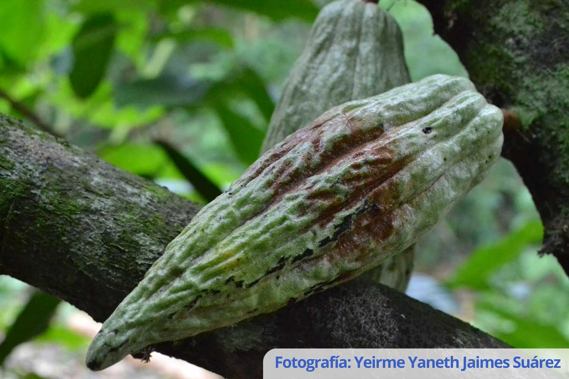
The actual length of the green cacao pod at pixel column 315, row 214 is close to 0.200 metres.
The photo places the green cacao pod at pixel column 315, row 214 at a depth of 0.319 metres.
